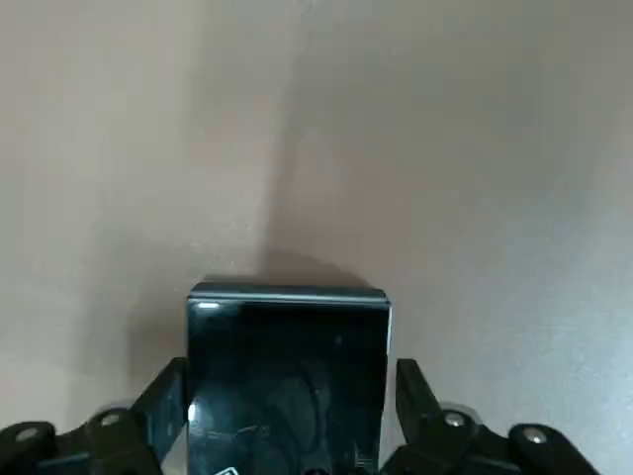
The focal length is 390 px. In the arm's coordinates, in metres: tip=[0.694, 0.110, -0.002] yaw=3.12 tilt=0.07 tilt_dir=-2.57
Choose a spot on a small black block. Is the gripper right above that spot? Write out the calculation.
Small black block: at (286, 382)
Going straight down, the gripper lands at: (297, 367)
Gap right in the image ~ -0.004 m
Gap up in the image ~ 0.003 m
Image right, in the arm's axes = (cos(yaw), sin(yaw)) = (cos(3.12), sin(3.12)) = (-1.000, 0.022)
Image up, in the arm's axes = (-sin(yaw), cos(yaw)) = (-0.022, -1.000)
Move = gap right * image right + gap up * image up = -0.004 * (-1.000, 0.022) + 0.003 * (-0.022, -1.000) = (0.004, -0.003) m
Goal = tip + move = (0.694, 0.110) + (0.004, -0.003) = (0.698, 0.107) m
Length of the move = sqrt(0.004**2 + (-0.003)**2) = 0.005 m
Lined up (within 0.02 m)? 0.005 < 0.02, so yes
